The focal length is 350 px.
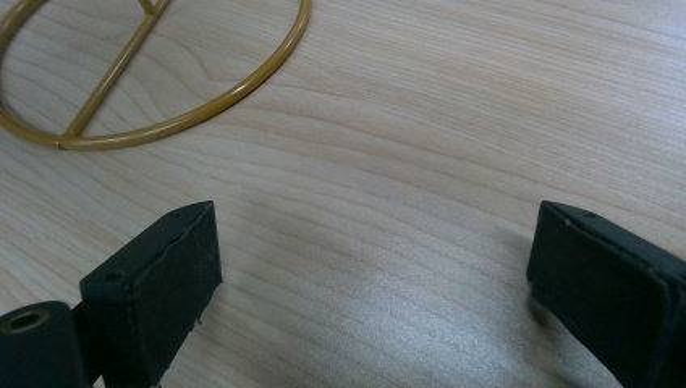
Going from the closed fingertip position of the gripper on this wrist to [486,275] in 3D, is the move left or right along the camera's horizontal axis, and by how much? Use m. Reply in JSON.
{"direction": "right", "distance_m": 0.032}

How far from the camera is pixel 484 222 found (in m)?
0.11

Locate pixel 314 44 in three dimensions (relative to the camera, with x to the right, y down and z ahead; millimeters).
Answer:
(-12, -66, 153)

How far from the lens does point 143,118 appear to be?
0.14 metres

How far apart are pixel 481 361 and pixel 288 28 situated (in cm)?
15.1

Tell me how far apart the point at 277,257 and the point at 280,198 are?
2.1cm

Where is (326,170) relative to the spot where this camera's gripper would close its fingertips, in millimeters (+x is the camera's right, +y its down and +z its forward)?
(-14, -17, 8)

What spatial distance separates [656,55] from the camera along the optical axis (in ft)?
0.43

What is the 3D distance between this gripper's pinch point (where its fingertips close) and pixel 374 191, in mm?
10

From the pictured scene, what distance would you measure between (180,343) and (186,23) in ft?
0.51

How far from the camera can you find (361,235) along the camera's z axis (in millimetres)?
108

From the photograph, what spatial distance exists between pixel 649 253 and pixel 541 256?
2.2cm

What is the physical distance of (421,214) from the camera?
10.9 cm

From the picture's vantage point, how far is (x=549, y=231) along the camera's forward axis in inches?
3.05

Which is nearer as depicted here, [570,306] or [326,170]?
[570,306]

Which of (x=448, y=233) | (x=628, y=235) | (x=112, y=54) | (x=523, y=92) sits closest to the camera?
(x=628, y=235)

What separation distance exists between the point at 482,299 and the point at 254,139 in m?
0.09

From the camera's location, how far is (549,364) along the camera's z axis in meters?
0.09

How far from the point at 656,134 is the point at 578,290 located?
0.268 feet

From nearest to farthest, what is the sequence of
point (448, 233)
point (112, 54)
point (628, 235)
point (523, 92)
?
point (628, 235) → point (448, 233) → point (523, 92) → point (112, 54)

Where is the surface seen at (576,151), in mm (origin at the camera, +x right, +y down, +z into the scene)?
(78, -14, 115)

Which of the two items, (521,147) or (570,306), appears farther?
(521,147)

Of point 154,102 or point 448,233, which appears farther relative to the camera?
point 154,102

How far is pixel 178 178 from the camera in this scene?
0.12 meters

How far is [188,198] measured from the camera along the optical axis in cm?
12.0

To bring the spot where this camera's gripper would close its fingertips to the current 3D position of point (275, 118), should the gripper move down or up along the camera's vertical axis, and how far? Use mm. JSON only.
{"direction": "up", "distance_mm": 37}

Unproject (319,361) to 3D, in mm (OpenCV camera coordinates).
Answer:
(-6, 44, 92)
